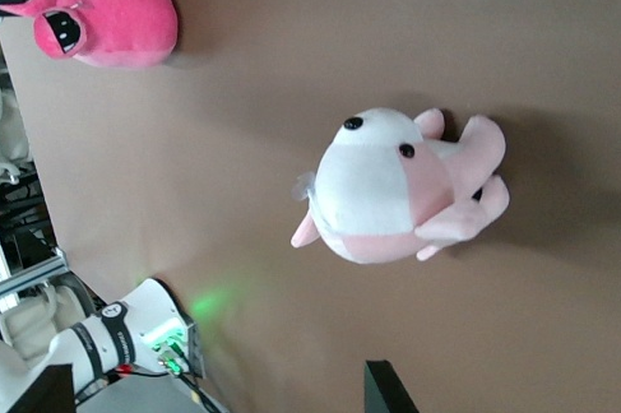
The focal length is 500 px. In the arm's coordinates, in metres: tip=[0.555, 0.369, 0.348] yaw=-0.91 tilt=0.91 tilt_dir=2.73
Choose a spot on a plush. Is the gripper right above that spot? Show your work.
Plush: at (395, 191)
Where the gripper would land: (581, 120)
Offset right in the image: about -0.062 m
Offset up in the image: about -0.032 m
Image right, in the arm's axes = (cos(yaw), sin(yaw)) = (cos(-0.91), sin(-0.91)) = (0.614, -0.790)
Image up, in the arm's axes = (-sin(yaw), cos(yaw)) = (0.790, 0.614)
Move = offset right * image right + offset up * image up = -0.062 * (0.614, -0.790) + (-0.032) * (0.790, 0.614) = (-0.063, 0.029) m
Target = tip + move = (0.555, 0.369) + (-0.063, 0.029) = (0.492, 0.398) m
Distance to move = sqrt((-0.063)^2 + 0.029^2) = 0.069 m
Lined up (within 0.02 m)? 0.069 >= 0.02, so no
